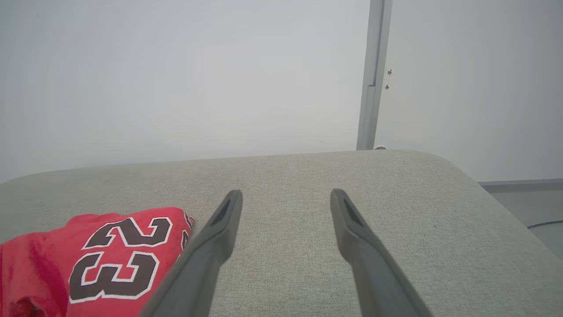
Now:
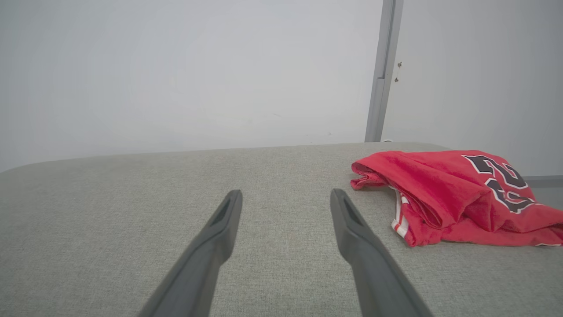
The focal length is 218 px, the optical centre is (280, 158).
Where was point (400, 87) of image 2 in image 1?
[391, 94]
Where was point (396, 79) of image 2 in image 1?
[386, 86]
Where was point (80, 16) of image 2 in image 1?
[77, 32]
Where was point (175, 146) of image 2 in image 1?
[171, 155]
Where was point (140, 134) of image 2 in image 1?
[137, 144]
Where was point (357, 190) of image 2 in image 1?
hidden
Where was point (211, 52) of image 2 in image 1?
[203, 64]
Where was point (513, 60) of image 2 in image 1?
[505, 65]
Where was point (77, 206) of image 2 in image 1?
[71, 218]
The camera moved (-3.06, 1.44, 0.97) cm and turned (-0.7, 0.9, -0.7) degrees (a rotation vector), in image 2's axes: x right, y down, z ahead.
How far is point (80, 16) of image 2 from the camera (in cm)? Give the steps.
Same point in image 1: (77, 32)
Lens distortion: too large to triangulate
Estimated depth ≈ 47.5 cm
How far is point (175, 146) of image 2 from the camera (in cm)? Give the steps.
Same point in image 1: (171, 155)
Lens distortion: small
Without the rotation = (171, 155) rotated by (0.7, -0.9, 0.7) degrees = (167, 151)
Parallax in x = 167 − 175 = -8 px, too small to triangulate
Estimated depth ≈ 65.8 cm
